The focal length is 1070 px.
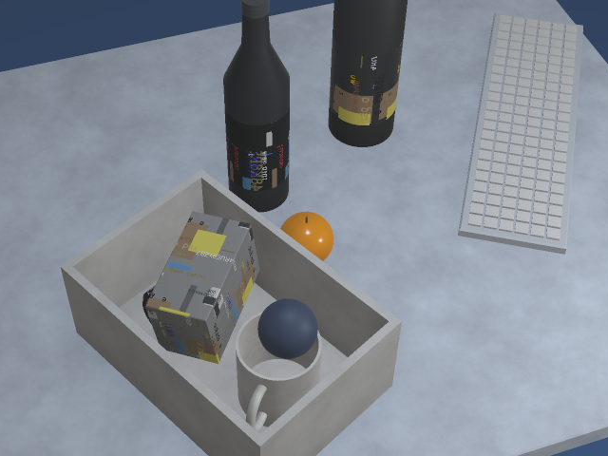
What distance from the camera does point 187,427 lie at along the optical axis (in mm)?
1111

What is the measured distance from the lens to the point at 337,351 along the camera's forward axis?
47.13 inches

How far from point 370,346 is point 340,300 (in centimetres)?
8.5

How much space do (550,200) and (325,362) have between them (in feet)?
1.20

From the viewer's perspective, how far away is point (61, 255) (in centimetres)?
128.3

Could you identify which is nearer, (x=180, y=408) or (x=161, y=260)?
(x=180, y=408)

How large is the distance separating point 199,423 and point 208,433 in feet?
0.04

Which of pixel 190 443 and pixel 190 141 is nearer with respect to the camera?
pixel 190 443

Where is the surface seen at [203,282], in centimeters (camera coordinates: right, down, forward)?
(-10.1, 5.5, 107.2)

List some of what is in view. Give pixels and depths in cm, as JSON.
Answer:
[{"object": "box", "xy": [203, 287], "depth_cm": 106.9}, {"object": "keyboard", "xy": [524, 135], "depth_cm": 141.1}, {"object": "ball", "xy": [287, 329], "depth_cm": 105.6}, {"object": "bottle", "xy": [257, 114], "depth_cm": 120.7}]

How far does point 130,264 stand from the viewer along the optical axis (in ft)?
3.93

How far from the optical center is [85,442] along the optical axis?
1.12m

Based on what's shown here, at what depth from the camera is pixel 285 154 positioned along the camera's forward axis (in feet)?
4.21

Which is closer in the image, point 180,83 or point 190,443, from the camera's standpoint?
point 190,443

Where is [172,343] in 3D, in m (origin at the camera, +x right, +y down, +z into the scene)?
(-0.136, 0.120, 1.107)

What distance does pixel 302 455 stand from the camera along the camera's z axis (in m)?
1.08

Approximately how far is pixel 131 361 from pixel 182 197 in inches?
7.75

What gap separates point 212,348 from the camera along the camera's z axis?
108.5 centimetres
